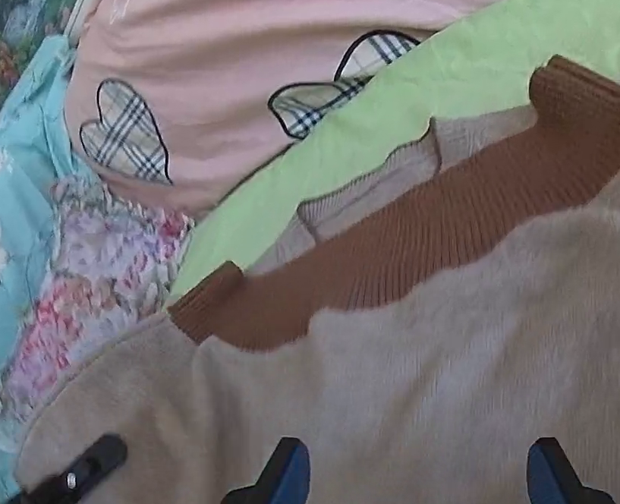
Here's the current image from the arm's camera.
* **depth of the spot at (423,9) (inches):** 15
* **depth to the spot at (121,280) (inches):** 27
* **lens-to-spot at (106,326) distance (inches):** 26
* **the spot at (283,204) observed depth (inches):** 19
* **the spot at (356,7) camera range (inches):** 16
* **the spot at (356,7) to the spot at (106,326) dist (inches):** 21
